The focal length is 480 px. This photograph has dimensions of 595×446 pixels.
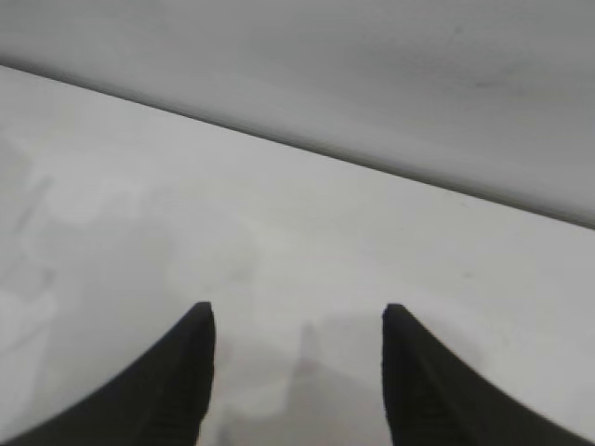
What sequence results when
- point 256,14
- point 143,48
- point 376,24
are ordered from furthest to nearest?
point 143,48 → point 256,14 → point 376,24

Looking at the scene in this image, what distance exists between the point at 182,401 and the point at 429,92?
25.0cm

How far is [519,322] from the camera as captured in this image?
29.8 cm

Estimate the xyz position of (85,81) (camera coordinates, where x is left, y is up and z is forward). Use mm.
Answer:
(220, 134, 491)

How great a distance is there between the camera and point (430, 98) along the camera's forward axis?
29.8 centimetres

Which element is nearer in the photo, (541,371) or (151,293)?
(541,371)

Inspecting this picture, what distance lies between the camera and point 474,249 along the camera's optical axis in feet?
1.058

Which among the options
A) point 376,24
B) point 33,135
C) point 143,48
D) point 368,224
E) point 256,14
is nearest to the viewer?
point 376,24

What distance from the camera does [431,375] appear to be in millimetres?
87

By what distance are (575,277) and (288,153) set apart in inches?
8.64

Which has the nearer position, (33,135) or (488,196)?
(488,196)

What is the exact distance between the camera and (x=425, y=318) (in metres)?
0.311

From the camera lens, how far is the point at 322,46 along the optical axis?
0.992 feet

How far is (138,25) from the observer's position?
1.230 ft

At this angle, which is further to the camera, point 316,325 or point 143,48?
point 143,48

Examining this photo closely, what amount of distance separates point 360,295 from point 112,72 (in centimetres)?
32.3

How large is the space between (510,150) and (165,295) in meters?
0.261

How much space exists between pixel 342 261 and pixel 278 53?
0.496ft

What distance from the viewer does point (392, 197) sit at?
0.352 meters

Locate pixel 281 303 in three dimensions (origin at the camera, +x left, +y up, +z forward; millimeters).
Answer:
(14, -64, 335)

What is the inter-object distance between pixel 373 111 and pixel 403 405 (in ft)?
0.853

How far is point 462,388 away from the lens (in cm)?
8.2

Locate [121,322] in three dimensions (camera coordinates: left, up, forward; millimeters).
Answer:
(133, -82, 355)
